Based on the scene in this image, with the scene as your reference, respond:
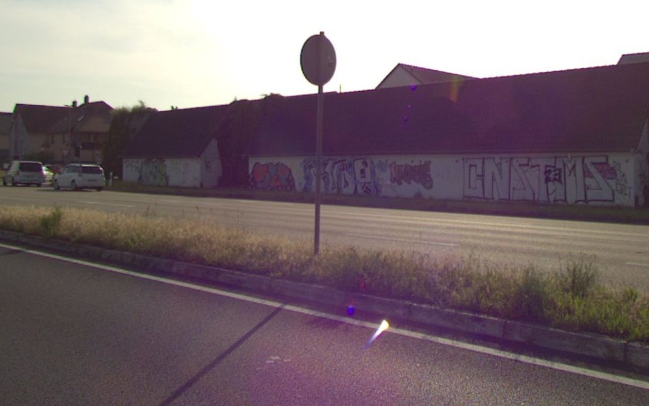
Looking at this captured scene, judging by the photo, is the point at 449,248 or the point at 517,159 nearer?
the point at 449,248

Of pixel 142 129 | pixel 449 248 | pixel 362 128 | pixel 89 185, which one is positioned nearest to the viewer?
pixel 449 248

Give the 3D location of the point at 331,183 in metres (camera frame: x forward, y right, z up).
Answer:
(41.11, 0.50, 1.19)

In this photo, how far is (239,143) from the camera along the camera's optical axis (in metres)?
51.5

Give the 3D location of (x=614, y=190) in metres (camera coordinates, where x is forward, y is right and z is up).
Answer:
(28.11, 12.58, 0.51)

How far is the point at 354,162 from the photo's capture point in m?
39.5

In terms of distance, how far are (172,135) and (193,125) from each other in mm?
2400

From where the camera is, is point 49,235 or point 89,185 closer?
point 49,235

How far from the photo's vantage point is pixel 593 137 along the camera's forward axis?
28.8 metres

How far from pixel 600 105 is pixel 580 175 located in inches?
134

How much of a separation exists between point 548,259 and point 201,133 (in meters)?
45.5

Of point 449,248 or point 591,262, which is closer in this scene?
point 591,262

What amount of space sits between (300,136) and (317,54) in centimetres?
3632

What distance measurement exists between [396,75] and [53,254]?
48.5m

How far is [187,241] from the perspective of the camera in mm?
9529

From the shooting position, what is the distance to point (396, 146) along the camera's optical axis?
37.4 m

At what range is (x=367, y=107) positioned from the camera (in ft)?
135

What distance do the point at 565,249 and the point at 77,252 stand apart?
8180 mm

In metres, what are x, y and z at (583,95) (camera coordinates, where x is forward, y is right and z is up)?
(30.83, 12.36, 4.96)

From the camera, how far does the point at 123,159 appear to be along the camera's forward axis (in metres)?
59.1

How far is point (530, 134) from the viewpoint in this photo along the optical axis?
1235 inches

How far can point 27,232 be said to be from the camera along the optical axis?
12.9 metres

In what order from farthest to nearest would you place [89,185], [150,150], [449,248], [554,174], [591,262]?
[150,150] > [89,185] > [554,174] > [449,248] > [591,262]
